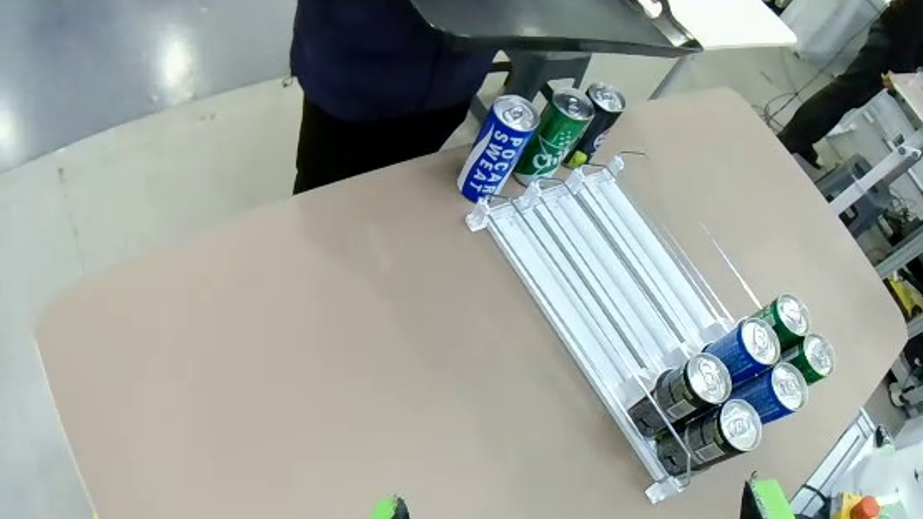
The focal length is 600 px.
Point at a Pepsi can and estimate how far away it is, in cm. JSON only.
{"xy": [749, 351], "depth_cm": 57.0}
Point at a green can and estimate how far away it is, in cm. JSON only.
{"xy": [789, 315], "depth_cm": 61.6}
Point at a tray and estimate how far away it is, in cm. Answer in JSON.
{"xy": [567, 12], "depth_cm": 62.9}
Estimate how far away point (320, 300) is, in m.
0.57
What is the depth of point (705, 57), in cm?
282.9
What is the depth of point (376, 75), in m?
0.76
